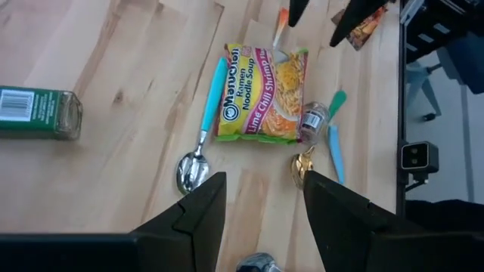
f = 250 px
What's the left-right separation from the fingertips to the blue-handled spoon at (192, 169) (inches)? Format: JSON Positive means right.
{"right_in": -2.8}

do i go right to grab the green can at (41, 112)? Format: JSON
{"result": false}

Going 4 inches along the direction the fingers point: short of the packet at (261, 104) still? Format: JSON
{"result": true}

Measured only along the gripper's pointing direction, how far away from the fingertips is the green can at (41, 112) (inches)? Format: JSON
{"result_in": 4.8}

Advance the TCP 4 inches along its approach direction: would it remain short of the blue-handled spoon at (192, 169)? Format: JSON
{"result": true}

